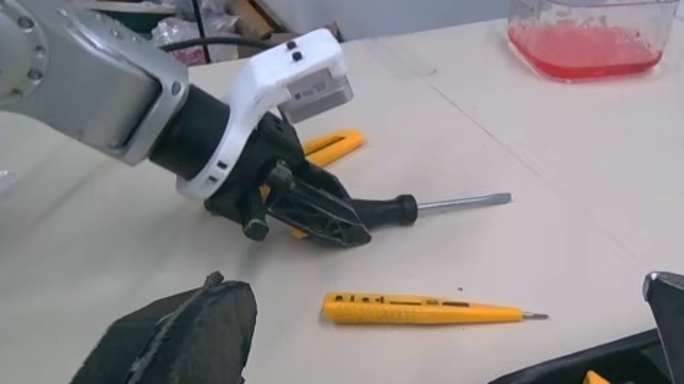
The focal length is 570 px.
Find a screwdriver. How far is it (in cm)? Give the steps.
Location: (344, 308)
Endpoints: (323, 306), (531, 312)
Size in pixels = √((531 - 323)² + (312 - 306)²) = 208 px
True size ≈ 11.8 cm
Distance from the camera = focal length × true size / size in pixels = 570 × 11.8 / 208 = 32.3 cm
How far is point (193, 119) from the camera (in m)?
0.296
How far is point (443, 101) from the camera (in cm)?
54.2
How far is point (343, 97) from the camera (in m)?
0.320
